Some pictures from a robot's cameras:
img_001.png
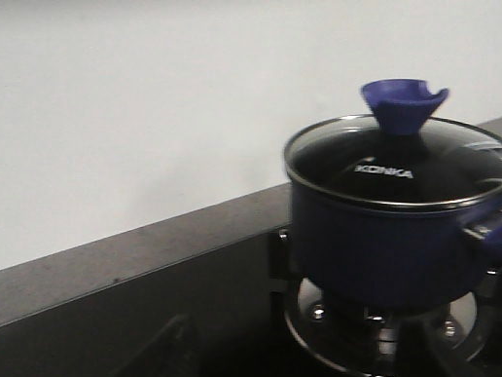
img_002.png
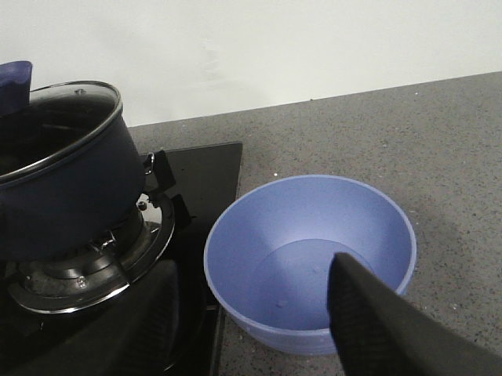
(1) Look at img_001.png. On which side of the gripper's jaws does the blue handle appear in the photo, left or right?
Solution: right
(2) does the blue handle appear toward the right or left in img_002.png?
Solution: left
